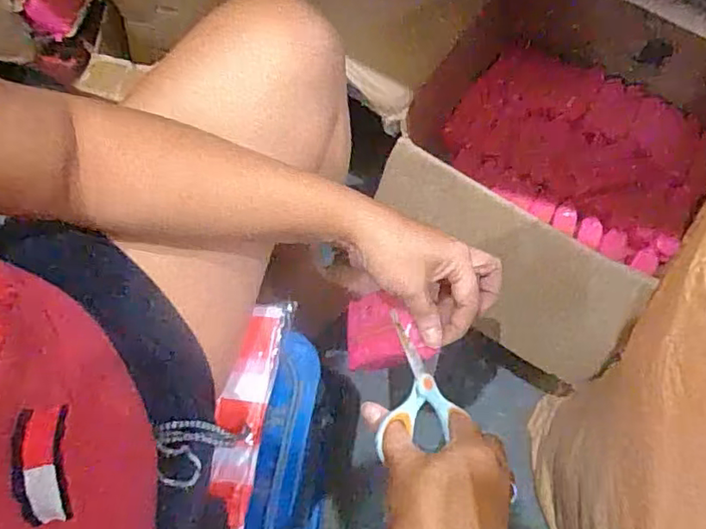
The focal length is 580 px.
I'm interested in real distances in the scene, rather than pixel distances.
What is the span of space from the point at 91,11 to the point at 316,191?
58.1 centimetres

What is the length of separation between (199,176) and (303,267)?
366mm

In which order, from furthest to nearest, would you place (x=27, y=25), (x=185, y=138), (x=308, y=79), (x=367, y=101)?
1. (x=27, y=25)
2. (x=367, y=101)
3. (x=308, y=79)
4. (x=185, y=138)

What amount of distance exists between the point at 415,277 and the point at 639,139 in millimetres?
561

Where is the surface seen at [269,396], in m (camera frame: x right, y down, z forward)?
(-0.077, 0.121, 0.545)

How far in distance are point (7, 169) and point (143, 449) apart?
0.186m

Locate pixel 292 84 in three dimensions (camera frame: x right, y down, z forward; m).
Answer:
(-0.050, -0.149, 0.477)

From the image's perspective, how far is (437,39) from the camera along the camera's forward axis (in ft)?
2.356

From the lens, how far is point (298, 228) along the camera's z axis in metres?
0.413

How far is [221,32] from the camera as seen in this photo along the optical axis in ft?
1.497

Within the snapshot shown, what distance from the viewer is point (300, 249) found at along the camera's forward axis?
2.451ft

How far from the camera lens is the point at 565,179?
2.638 ft

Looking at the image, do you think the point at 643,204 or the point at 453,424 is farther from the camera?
the point at 643,204

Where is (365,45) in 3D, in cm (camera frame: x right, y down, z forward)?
(1.7, -28.9, 75.1)

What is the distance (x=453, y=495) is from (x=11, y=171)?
1.047 feet

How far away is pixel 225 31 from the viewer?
1.494 ft

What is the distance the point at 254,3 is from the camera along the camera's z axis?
449mm

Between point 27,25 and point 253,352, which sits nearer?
point 253,352

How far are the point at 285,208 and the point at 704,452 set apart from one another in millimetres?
276

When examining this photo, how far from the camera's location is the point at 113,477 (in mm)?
324

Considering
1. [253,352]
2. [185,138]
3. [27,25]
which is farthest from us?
[27,25]

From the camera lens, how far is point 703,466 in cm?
25.2
